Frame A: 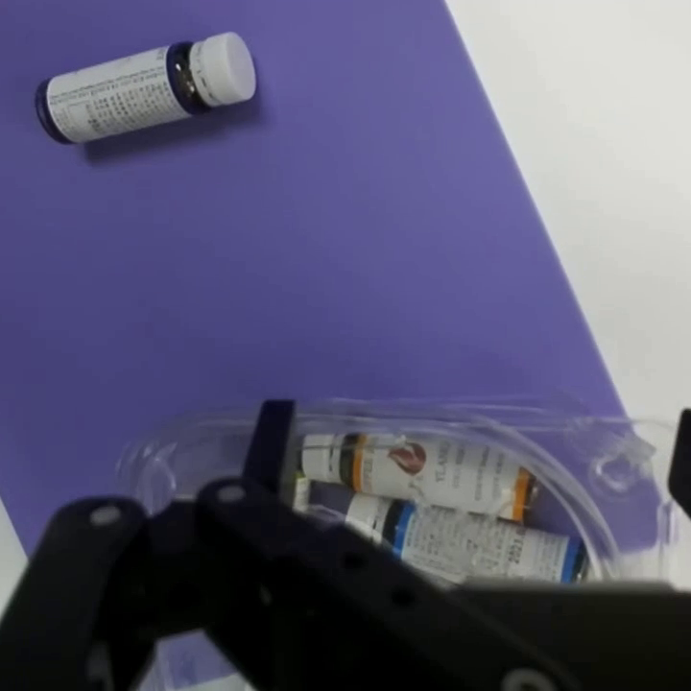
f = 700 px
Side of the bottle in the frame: left.
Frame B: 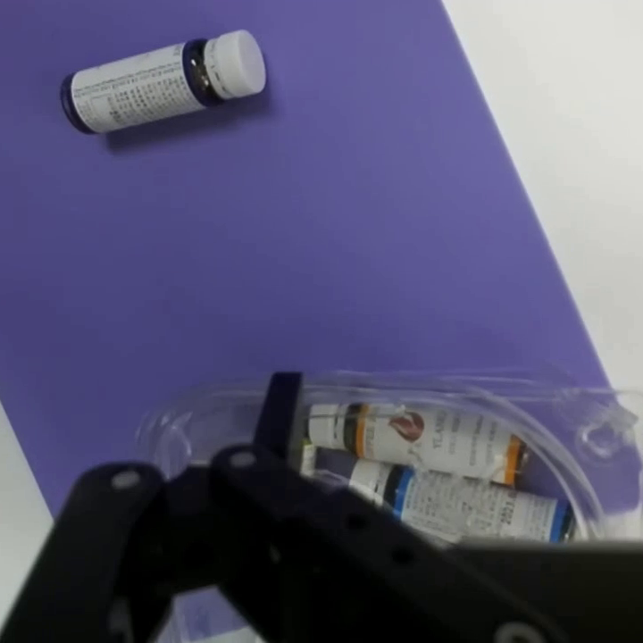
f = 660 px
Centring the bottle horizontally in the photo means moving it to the right.
